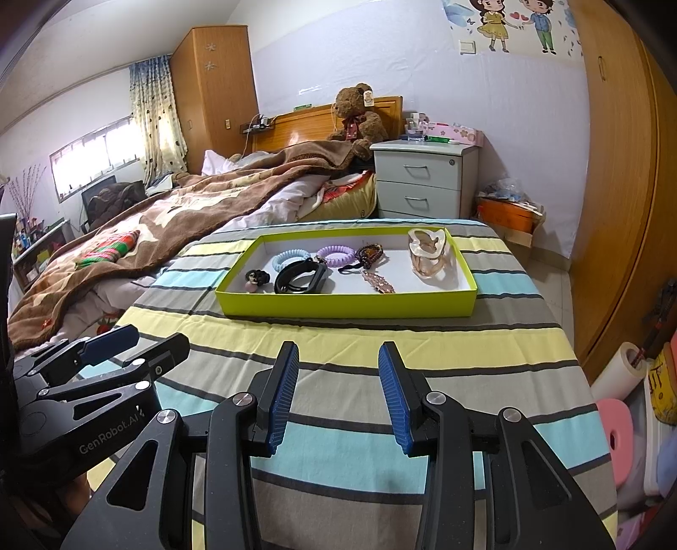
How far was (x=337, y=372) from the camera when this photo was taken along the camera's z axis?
0.689ft

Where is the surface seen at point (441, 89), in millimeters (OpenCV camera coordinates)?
(568, -1065, 1039)

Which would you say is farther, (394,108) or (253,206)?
(394,108)

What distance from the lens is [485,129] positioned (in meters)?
1.015

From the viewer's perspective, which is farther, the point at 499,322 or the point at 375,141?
the point at 375,141

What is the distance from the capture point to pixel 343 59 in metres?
1.269

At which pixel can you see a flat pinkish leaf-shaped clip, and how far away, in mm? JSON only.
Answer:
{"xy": [378, 281], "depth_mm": 297}

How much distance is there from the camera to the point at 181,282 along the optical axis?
1.201ft

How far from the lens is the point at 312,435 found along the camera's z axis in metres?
0.164

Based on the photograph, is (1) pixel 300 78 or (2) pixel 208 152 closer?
(1) pixel 300 78

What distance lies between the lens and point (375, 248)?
0.352m

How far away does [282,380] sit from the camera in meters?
0.089

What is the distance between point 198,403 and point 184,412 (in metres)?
0.017

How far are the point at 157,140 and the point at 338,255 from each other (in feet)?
9.230

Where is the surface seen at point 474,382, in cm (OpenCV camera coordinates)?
(11.1, 7.9, 18.0)

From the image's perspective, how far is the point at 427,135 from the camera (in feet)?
3.486

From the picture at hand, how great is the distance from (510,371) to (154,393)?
247 mm

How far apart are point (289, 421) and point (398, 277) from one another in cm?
20.6
